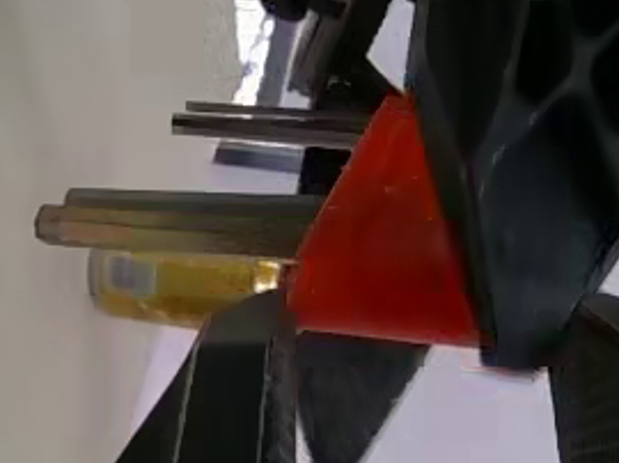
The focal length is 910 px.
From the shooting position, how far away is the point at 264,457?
6.8 centimetres

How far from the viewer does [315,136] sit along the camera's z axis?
159 millimetres

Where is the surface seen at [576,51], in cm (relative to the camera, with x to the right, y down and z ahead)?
(2.3, -1.6, 8.1)

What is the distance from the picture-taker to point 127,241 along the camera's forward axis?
13.4cm

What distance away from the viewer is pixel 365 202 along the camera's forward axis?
103 mm

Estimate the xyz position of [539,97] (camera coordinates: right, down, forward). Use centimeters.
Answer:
(2.0, -1.2, 8.0)

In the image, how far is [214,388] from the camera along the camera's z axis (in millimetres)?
74

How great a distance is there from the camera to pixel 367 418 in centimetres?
12.7

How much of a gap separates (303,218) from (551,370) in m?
0.044

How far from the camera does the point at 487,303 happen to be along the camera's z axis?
8.8 cm

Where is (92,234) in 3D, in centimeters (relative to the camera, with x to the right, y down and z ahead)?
(-3.3, 0.1, 13.6)

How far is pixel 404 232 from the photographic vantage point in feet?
0.320

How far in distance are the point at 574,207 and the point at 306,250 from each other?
1.15 inches

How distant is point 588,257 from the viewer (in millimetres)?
85
